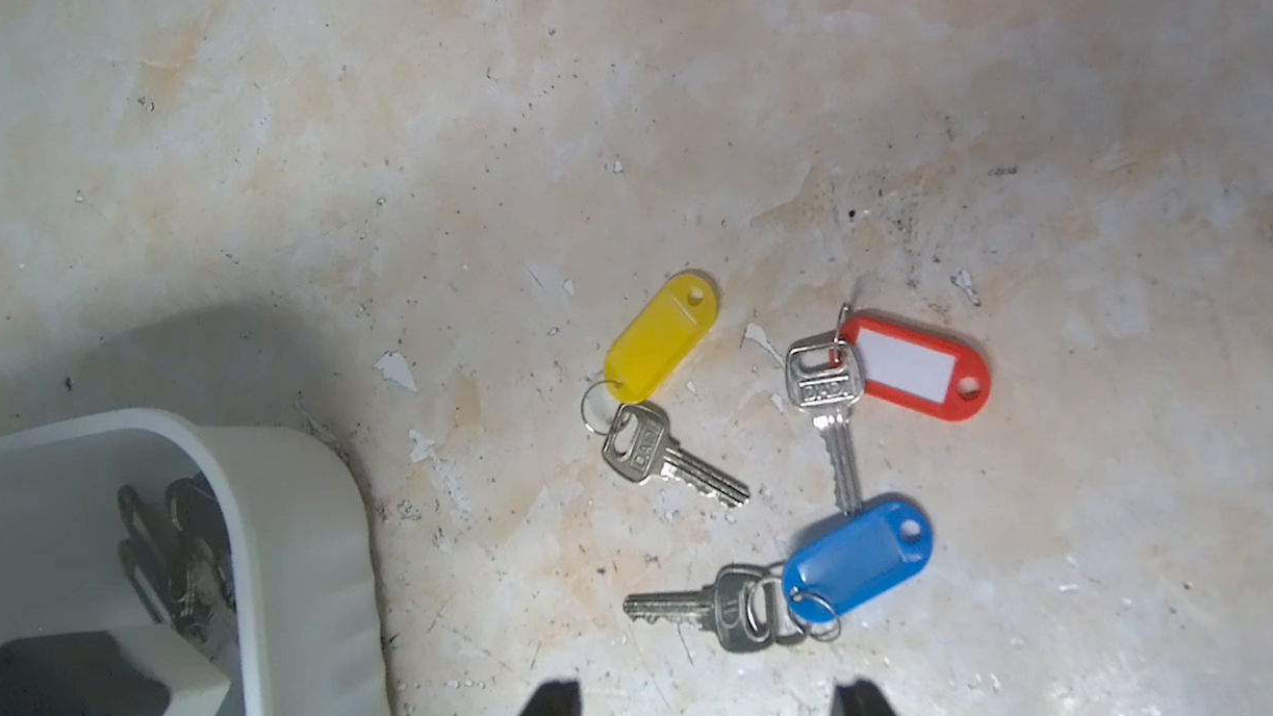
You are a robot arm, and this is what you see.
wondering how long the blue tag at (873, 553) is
4.8 cm.
